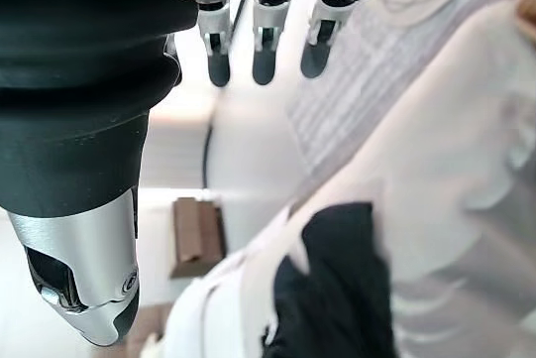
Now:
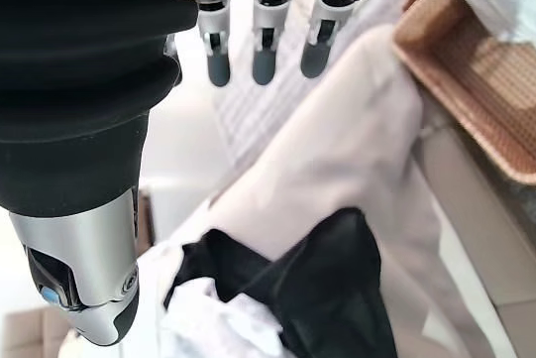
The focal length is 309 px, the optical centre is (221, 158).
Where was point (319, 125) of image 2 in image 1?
[429, 113]
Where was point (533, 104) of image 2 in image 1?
out of view
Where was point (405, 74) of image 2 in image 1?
[535, 52]
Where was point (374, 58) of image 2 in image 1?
[493, 36]
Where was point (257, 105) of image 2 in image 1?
[336, 109]
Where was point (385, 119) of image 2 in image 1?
[514, 102]
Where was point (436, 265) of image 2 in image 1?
out of view
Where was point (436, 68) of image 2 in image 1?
out of view
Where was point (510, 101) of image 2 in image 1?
out of view
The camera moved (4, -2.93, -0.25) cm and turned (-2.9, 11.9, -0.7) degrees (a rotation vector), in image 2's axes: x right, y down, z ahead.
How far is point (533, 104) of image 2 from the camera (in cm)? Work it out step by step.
Same point in image 1: out of view, so can't triangulate
Depth ≈ 40.3 cm
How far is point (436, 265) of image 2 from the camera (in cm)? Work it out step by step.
Same point in image 1: out of view, so can't triangulate
Depth ≈ 38.9 cm
